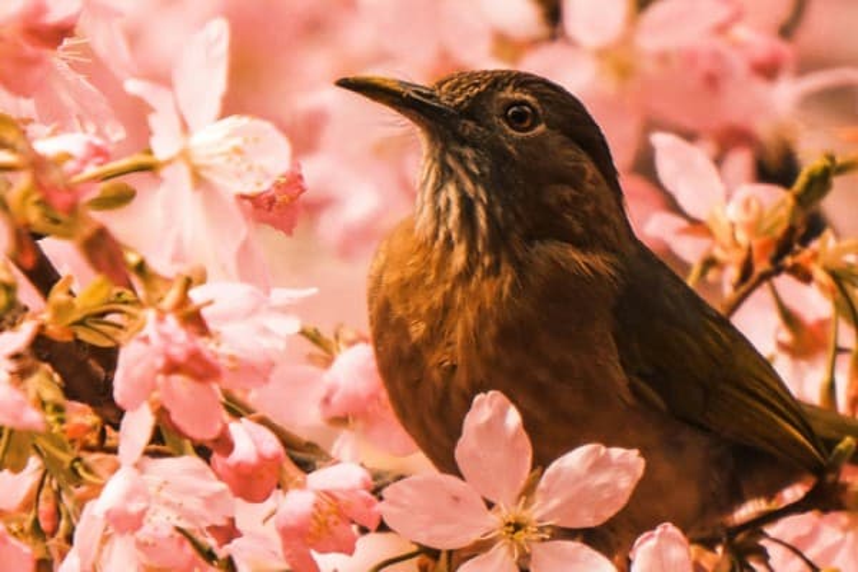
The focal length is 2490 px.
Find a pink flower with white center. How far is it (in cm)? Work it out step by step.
Pixel: (209, 162)
Endpoints: (195, 36), (223, 276)
Size in pixels = √((223 − 195)² + (276 − 36)²) = 242 px
True size ≈ 4.0 cm
Depth = focal length × true size / size in pixels = 2490 × 4.0 / 242 = 41.2 cm
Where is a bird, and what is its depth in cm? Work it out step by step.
Pixel: (564, 311)
Endpoints: (349, 79), (740, 504)
Size in pixels = √((740 − 349)² + (504 − 79)²) = 577 px
True size ≈ 12.0 cm
Depth = focal length × true size / size in pixels = 2490 × 12.0 / 577 = 51.8 cm
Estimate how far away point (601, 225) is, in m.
0.53
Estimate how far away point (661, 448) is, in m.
0.53
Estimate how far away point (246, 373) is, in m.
0.39
